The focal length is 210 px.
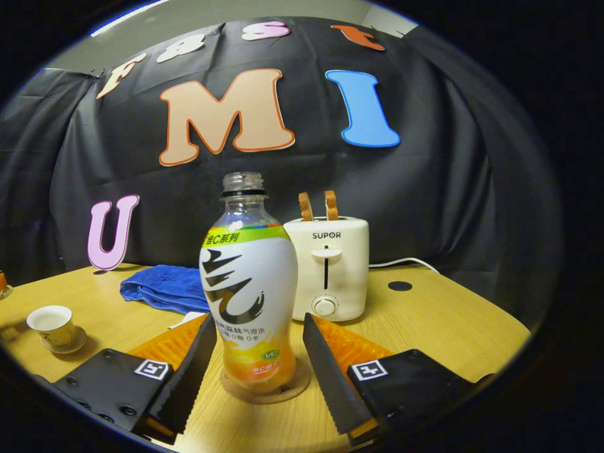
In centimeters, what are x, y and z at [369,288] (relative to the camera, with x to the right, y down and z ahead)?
(15.4, 15.2, 41.4)

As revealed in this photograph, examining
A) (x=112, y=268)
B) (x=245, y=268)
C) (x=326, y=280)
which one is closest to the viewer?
(x=245, y=268)

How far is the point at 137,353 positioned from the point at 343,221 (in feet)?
0.872

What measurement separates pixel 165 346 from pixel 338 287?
234mm

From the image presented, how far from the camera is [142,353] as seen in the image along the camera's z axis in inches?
2.40

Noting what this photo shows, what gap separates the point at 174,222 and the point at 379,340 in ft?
2.124

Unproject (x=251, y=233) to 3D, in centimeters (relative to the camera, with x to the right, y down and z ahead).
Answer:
(-2.7, 0.4, 10.5)

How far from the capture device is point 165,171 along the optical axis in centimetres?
50.4

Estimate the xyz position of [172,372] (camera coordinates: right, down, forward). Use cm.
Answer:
(-5.3, 7.5, 5.3)

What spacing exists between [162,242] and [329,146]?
64.1 cm

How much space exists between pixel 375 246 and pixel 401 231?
0.304 ft

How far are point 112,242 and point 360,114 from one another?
3.383 ft

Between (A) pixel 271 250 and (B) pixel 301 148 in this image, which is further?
(B) pixel 301 148

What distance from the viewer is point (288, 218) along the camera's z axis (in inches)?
21.88

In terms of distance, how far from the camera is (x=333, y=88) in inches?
18.34

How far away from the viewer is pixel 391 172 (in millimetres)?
508

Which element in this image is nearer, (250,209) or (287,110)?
(250,209)

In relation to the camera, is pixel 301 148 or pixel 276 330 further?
pixel 301 148

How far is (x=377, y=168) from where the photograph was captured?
1.680 feet

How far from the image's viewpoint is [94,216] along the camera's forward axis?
505 mm

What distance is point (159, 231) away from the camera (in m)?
0.563

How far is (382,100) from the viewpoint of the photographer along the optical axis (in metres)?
0.475

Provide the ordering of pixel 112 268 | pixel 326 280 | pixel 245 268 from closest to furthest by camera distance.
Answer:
pixel 245 268, pixel 326 280, pixel 112 268
